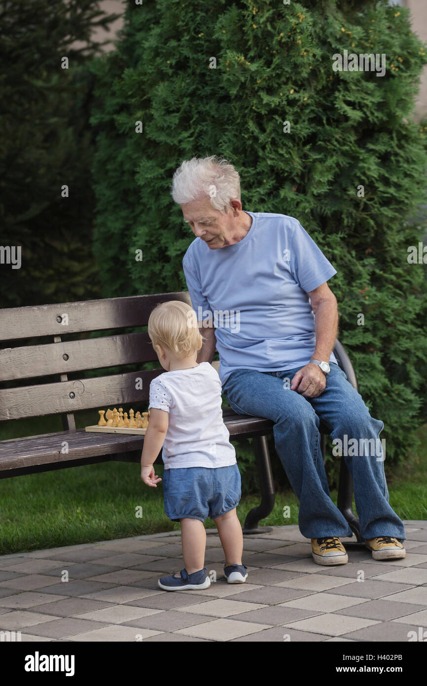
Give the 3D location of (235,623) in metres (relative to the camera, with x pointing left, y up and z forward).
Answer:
(-0.07, -0.89, 2.77)

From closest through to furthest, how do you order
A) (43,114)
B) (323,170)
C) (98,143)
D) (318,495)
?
(318,495)
(323,170)
(98,143)
(43,114)

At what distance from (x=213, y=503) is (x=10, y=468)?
30.3 inches

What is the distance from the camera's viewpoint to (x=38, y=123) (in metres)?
8.73

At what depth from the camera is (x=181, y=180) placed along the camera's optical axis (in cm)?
363

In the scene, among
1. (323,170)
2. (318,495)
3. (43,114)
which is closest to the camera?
(318,495)

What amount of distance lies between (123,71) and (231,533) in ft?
14.3

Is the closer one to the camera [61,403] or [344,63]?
[61,403]

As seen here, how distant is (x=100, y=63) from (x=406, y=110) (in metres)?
2.76

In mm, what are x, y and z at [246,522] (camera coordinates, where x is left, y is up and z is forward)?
(-160, -875, 4230)

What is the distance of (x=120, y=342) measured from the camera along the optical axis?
3.94 metres

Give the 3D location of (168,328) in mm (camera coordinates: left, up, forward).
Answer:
(163, 53, 3145)

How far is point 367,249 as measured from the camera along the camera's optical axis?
5.10 metres

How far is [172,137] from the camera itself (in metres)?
5.19

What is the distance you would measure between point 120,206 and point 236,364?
3185mm

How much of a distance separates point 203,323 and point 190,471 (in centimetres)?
97

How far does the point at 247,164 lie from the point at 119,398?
5.70 feet

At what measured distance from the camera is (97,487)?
5.71 meters

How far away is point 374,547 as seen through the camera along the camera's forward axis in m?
3.52

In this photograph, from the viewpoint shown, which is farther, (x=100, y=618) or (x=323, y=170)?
(x=323, y=170)

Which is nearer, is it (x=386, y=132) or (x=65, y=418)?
(x=65, y=418)

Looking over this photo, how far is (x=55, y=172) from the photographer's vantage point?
28.7ft

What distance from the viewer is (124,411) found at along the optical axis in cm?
468
